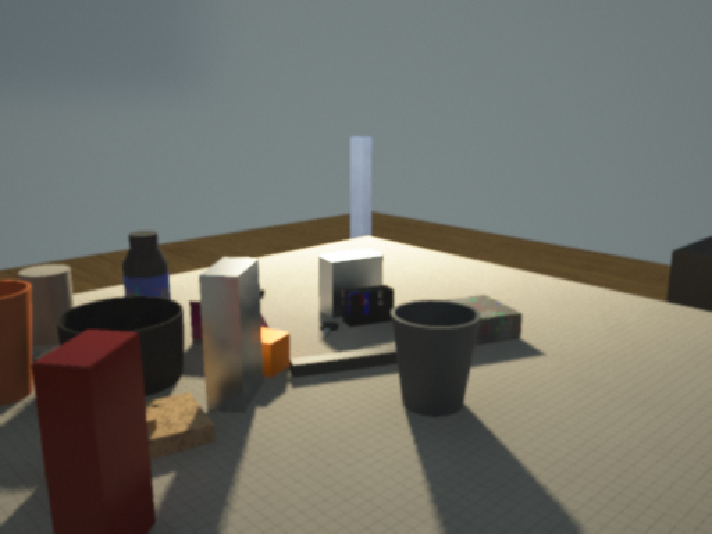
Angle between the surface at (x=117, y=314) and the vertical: 2°
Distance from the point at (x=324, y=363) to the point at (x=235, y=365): 0.109 metres
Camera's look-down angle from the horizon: 15°
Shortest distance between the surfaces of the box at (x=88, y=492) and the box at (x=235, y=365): 0.146 metres
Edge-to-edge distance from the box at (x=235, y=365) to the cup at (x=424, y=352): 0.116 metres
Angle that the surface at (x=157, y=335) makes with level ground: 89°
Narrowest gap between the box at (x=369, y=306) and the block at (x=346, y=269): 0.017 metres
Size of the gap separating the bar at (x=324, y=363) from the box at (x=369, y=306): 0.097 metres
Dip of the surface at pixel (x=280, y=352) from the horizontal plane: 90°
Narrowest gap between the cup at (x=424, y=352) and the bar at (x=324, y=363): 0.060 metres
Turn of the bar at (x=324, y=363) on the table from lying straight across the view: 19°
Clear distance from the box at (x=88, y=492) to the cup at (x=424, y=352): 0.212 metres
